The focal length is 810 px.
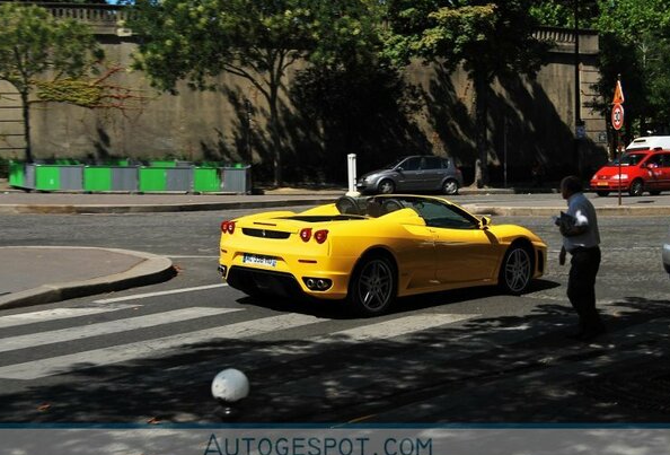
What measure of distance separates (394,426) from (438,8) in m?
31.9

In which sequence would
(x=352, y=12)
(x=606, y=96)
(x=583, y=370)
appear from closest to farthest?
1. (x=583, y=370)
2. (x=352, y=12)
3. (x=606, y=96)

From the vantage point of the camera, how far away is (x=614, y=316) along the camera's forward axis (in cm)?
878

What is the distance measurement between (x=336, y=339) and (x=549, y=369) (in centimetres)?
209

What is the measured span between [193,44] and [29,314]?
23478 mm

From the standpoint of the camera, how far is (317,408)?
5505 millimetres

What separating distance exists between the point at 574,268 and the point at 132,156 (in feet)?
103

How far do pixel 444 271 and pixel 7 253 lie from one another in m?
7.10

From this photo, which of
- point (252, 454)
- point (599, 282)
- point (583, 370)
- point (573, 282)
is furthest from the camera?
point (599, 282)

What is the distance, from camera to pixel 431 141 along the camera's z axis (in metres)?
41.6

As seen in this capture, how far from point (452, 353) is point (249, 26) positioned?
84.2 ft

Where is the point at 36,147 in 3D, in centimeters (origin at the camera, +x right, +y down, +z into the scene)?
(-1304, -350, 3570)

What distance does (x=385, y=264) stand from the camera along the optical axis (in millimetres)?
8810

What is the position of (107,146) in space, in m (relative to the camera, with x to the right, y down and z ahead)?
(-10.20, -3.64, 36.62)

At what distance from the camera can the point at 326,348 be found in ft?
23.9

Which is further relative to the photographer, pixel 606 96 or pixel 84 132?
pixel 606 96

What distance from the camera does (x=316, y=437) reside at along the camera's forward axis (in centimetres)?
485

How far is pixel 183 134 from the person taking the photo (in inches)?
1479

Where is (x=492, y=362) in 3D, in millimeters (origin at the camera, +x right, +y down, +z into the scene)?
(1322, 1138, 6843)

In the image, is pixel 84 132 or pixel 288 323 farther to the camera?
pixel 84 132

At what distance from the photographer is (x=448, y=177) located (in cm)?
3374

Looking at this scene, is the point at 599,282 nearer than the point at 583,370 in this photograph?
No

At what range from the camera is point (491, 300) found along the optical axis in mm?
9787
